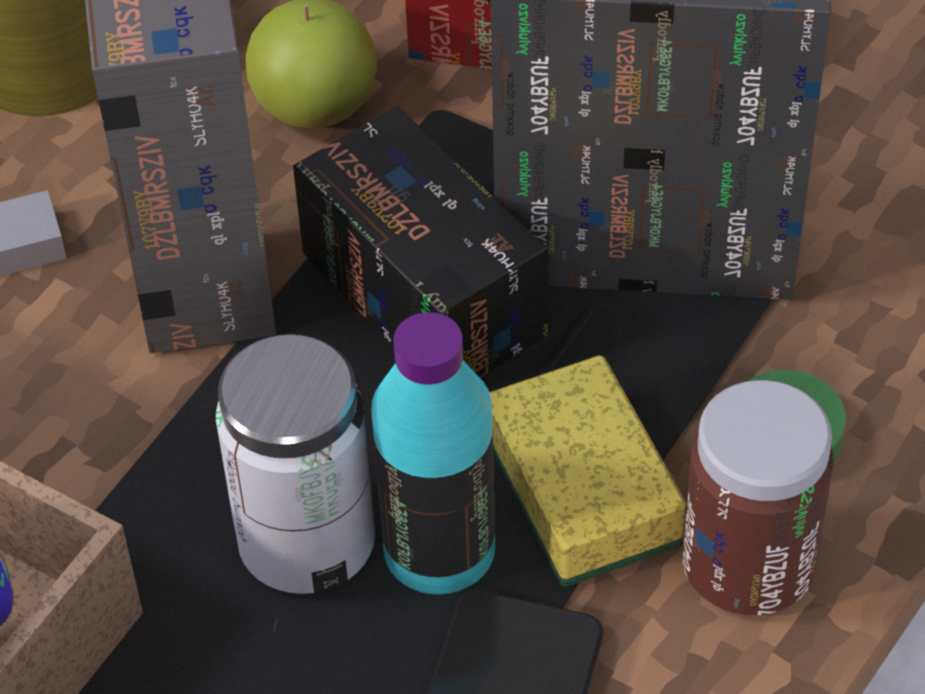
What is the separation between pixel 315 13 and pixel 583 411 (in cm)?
28.9

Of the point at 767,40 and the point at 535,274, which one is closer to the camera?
the point at 767,40

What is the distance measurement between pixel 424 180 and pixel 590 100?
0.363 feet

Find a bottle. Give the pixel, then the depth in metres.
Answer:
(434, 460), 1.084 metres

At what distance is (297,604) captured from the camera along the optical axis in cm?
116.9

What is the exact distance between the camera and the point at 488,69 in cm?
139.2

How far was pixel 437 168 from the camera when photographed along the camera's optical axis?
1246 millimetres

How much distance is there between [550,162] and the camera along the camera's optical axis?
1211 millimetres

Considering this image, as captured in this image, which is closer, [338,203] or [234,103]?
[234,103]

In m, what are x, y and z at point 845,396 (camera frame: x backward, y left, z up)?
(-1.242, -0.195, -0.025)

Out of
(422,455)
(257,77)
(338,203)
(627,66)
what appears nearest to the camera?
(422,455)

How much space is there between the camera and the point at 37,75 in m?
1.351

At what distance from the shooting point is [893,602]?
3.823ft

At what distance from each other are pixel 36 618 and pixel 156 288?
21.2 cm

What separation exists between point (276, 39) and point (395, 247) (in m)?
0.173

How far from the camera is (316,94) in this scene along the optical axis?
52.04 inches

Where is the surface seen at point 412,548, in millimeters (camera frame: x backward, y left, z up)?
(-1144, 24, -95)

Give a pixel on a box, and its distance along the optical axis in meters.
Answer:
(421,240), 1.216 meters

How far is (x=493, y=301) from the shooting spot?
121.2 cm
